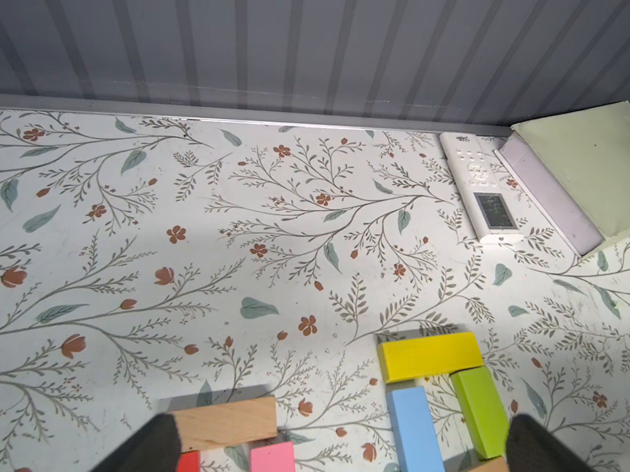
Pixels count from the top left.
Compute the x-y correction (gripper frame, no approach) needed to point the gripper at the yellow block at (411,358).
Right 5.9cm and down 12.8cm
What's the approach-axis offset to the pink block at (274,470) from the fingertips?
7.4cm
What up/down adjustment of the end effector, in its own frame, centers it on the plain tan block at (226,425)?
Down 12.5cm
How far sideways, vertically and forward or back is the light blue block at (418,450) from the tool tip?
Right 5.7cm, down 15.7cm and forward 9.6cm
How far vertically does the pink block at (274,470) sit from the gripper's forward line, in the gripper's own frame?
Down 14.3cm
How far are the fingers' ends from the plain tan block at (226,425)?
17.4cm
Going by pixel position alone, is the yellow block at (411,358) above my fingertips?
Yes
